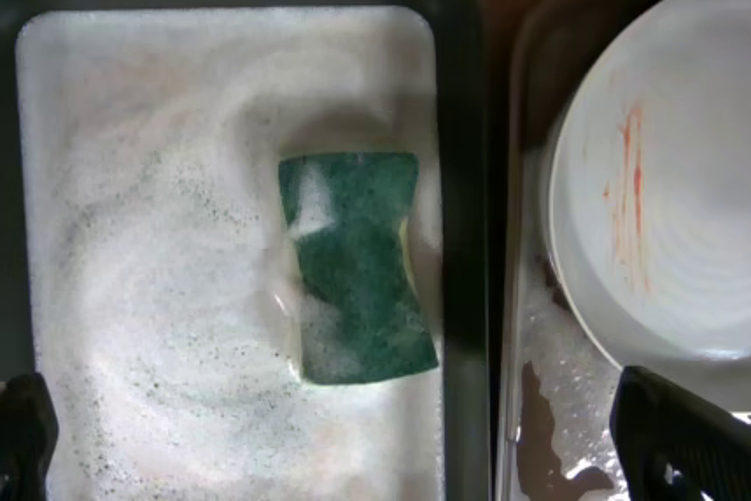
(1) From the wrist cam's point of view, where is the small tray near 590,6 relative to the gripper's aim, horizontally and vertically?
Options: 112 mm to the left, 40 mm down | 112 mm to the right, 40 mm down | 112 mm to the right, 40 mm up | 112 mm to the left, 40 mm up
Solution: 112 mm to the right, 40 mm up
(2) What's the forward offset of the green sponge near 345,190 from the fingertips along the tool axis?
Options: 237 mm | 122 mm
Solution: 122 mm
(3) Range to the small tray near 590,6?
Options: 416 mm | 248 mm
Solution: 248 mm
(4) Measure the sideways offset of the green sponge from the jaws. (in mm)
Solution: 4 mm to the right
